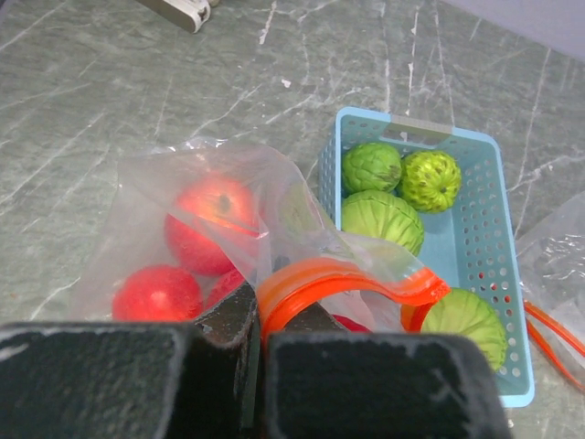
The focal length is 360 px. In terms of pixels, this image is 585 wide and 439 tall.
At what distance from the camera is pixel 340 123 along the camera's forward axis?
0.39 metres

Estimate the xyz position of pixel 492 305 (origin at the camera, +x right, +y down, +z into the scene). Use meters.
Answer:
(0.227, 0.094, 0.401)

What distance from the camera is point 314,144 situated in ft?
1.49

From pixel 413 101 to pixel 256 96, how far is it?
0.767 feet

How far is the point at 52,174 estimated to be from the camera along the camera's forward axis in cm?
36.2

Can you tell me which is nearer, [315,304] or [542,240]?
[315,304]

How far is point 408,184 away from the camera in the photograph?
0.41m

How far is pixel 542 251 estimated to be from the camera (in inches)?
19.89

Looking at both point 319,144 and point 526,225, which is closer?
point 319,144

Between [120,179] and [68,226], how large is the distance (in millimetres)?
68

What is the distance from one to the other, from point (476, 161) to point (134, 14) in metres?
0.46

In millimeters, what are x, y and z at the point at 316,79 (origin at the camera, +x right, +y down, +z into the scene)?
(34, -194, 484)

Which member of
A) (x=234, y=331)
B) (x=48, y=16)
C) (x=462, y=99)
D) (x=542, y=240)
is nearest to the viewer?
(x=234, y=331)

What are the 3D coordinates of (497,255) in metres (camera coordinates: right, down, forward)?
(0.231, 0.038, 0.398)

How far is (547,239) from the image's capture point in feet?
1.68

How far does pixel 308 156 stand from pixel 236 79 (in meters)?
0.13

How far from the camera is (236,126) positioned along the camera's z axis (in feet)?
1.42

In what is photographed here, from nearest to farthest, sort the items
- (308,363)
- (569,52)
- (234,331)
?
(308,363) < (234,331) < (569,52)

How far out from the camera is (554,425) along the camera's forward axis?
1.433 feet

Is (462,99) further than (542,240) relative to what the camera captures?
Yes

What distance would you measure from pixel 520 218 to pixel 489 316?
0.764 feet

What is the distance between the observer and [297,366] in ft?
0.11

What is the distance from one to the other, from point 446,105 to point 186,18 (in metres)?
0.38
